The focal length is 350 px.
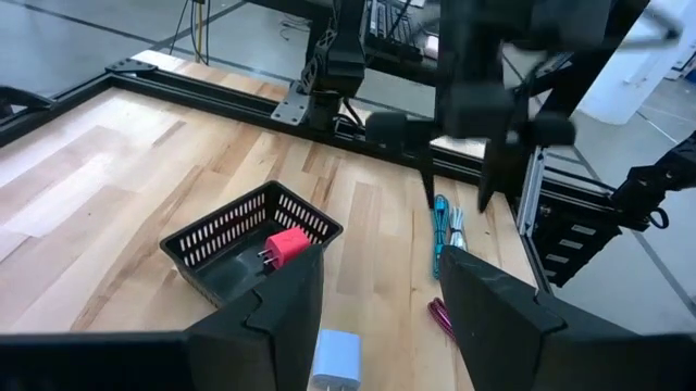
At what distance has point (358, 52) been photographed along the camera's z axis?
532 mm

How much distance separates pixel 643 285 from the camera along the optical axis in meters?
1.887

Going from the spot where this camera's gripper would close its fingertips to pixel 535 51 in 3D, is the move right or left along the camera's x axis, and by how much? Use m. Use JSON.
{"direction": "right", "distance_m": 0.128}

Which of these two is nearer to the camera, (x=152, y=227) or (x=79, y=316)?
(x=79, y=316)

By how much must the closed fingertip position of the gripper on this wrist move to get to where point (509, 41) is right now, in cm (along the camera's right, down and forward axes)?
(11.2, -14.1, 16.0)

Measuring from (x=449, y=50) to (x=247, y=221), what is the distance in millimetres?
284

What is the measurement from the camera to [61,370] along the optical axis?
0.115ft

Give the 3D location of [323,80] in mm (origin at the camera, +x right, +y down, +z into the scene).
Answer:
(-42, -181, 539)

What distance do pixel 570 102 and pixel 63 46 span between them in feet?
10.200

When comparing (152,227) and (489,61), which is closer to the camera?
(489,61)

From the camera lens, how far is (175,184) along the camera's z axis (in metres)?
0.464

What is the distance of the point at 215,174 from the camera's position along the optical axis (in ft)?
1.636

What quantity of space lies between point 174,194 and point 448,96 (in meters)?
0.355

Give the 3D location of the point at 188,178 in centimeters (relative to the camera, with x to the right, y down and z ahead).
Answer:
(-22.2, -2.8, 48.0)

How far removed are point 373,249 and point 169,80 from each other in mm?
496

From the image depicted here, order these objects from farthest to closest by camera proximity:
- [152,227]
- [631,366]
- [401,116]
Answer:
[152,227], [401,116], [631,366]

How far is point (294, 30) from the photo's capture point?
365.7cm

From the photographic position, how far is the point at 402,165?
634 millimetres

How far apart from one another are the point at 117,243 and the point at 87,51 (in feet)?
9.207

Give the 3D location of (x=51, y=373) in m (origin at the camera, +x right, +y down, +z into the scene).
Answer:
(-0.030, 0.018, 0.035)

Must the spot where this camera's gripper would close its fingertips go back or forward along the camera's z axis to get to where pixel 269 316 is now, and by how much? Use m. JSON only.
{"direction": "back", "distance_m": 0.047}

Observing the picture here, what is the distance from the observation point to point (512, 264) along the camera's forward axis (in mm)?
503

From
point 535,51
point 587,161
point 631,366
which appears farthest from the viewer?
point 587,161

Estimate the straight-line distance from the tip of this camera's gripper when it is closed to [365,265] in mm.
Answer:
333

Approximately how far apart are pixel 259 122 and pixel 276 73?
92.60 inches

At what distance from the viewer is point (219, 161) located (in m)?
0.522
